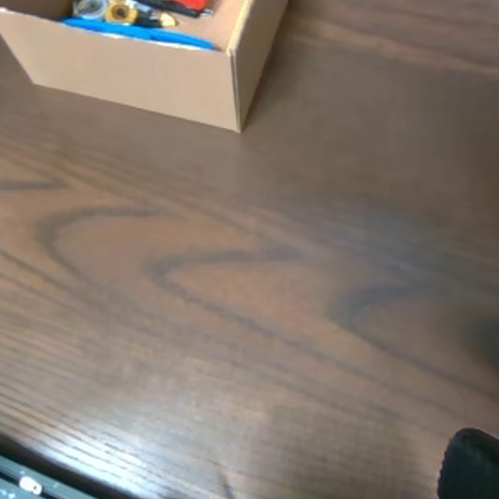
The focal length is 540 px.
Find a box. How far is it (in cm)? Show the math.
Position in the image: (188, 83)
Edges: (14, 54), (266, 54)
Size in pixels = 266 - 14 = 252 px
Physical size: about 19.9 cm
Distance from the camera = focal length * physical size / size in pixels = 540 * 19.9 / 252 = 42.6 cm
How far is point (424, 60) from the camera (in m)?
0.428
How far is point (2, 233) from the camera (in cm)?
43.9
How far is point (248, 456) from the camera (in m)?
0.366
